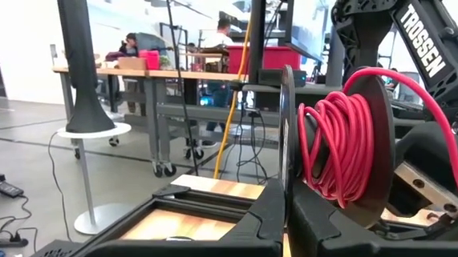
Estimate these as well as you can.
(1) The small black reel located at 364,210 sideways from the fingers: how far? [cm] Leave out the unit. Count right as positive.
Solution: 3.7
